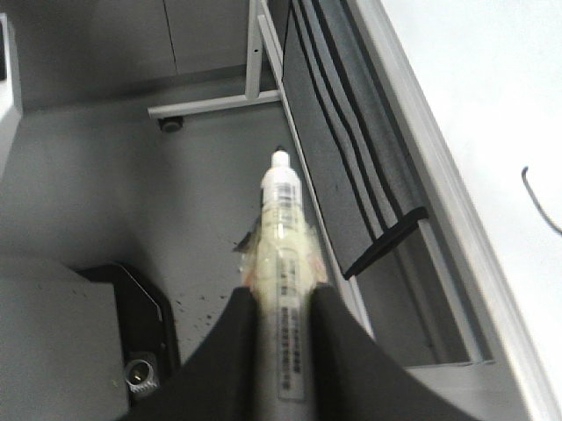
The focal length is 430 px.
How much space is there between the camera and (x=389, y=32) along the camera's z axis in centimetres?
35.3

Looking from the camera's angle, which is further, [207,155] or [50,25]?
[207,155]

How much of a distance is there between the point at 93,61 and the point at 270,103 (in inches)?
18.69

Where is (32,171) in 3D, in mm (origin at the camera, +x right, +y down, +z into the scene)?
(-658, -78, 1134)

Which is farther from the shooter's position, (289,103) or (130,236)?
(130,236)

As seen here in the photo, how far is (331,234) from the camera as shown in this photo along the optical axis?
675mm

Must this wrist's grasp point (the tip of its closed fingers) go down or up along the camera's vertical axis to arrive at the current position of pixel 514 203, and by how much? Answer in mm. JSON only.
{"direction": "up", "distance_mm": 30}

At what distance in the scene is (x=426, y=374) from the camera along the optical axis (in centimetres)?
46.3

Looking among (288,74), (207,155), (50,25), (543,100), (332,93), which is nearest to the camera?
(543,100)

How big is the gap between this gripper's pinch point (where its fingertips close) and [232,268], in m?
0.988

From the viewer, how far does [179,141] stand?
1.210 metres

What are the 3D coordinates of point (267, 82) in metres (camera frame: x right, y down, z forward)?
(-0.047, -0.321, 1.167)

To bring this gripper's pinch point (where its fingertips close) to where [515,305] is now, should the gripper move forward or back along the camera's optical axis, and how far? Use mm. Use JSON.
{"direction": "forward", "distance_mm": 155}

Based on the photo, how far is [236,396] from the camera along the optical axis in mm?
69

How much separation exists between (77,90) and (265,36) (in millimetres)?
602

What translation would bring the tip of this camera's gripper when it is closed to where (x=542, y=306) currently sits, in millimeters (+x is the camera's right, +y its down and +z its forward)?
(154, 32, 144)

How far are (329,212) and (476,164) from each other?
1.226ft

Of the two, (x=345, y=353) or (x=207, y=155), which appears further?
(x=207, y=155)

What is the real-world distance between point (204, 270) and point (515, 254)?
88.9cm

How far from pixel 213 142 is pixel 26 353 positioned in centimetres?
76.3

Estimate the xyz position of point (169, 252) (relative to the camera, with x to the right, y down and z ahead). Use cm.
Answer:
(-29.2, 12.9, 109.0)

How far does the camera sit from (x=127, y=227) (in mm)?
1104

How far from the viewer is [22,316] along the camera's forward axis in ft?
1.858

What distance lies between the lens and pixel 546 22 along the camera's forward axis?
266 millimetres

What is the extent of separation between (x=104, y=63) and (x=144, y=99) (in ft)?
0.554

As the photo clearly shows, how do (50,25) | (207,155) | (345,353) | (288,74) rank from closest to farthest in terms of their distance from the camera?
(345,353) → (288,74) → (50,25) → (207,155)

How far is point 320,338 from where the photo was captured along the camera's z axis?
0.092 meters
